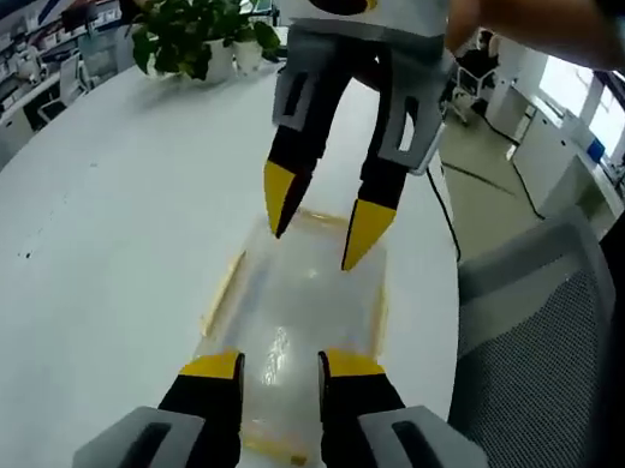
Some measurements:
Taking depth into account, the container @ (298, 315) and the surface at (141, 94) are 726 mm apart.
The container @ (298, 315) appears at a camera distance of 230 mm.
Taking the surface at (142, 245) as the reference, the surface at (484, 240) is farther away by 1183 mm.
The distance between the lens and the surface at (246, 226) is 284 mm.
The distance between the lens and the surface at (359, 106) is 510 mm.
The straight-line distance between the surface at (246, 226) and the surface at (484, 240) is 1694 mm.
